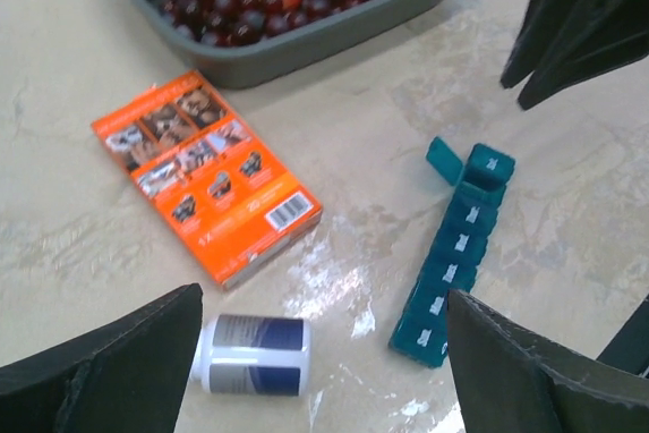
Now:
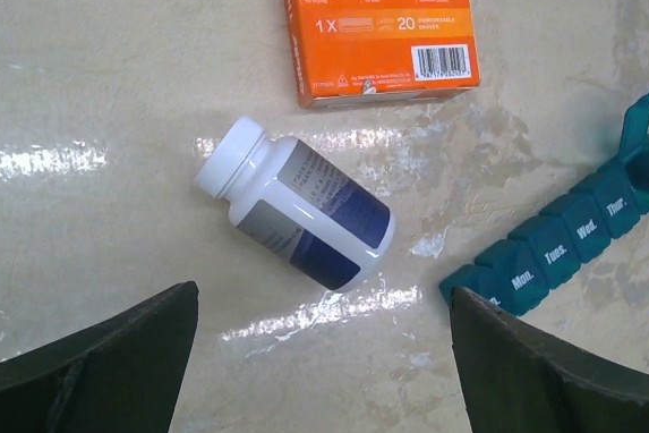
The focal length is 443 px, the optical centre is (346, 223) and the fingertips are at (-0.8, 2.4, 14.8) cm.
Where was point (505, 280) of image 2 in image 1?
[425, 312]
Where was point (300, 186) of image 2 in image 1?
[230, 341]
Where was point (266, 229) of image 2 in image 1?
[227, 381]
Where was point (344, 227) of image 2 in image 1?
[273, 348]
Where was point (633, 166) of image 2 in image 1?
[471, 179]
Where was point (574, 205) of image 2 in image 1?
[442, 233]
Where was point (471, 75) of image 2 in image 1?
[313, 205]
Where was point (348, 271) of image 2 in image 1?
[294, 376]
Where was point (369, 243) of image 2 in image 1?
[295, 348]
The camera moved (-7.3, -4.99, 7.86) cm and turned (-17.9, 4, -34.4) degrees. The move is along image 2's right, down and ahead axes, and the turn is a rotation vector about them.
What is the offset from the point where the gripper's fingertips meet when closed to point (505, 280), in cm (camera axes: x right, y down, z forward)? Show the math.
In image 1: (425, 312)
Lens distortion: small
With the camera's turn undone = (425, 312) rotated by (17.9, -4, 34.4) degrees = (371, 199)
Shift in x = 371 − 505 = -134 px
Pixels from centre = 371 − 346 = 25 px
Depth = (focal length × move right − pixels from centre × move ahead) ÷ shift = (443 × (-7.3) − 25 × 7.86) ÷ (-134) = (-3233.9 − 196.5) ÷ (-134) = -3430.4 ÷ (-134) = 25.6 cm
Right of the camera = (x − centre x) × depth ÷ focal length = (505 − 346) × 25.6 ÷ 443 = 9.2 cm
Down from the camera = (y − centre y) × depth ÷ focal length = (280 − 223) × 25.6 ÷ 443 = 3.3 cm
Offset = (right, down, depth) − fingertips = (9.2, 3.3, 25.6) − (-0.8, 2.4, 14.8) = (10.0, 0.9, 10.8) cm
Would the fingertips close on that exact spot? no
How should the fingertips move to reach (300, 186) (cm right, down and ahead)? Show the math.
In image 1: (230, 341)
Lens distortion: small
With the camera's turn undone = (230, 341) rotated by (17.9, -4, 34.4) degrees = (192, 113)
Shift in x = 192 − 300 = -108 px
Pixels from centre = 192 − 346 = -154 px
Depth = (focal length × move right − pixels from centre × move ahead) ÷ shift = (443 × (-7.3) − (-154) × 7.86) ÷ (-108) = (-3233.9 − (-1210.44)) ÷ (-108) = -2023.46 ÷ (-108) = 18.7 cm
Right of the camera = (x − centre x) × depth ÷ focal length = (300 − 346) × 18.7 ÷ 443 = -1.9 cm
Down from the camera = (y − centre y) × depth ÷ focal length = (186 − 223) × 18.7 ÷ 443 = -1.6 cm
Offset = (right, down, depth) − fingertips = (-1.9, -1.6, 18.7) − (-0.8, 2.4, 14.8) = (-1.1, -4.0, 3.9) cm
Would the fingertips close on that exact spot? no
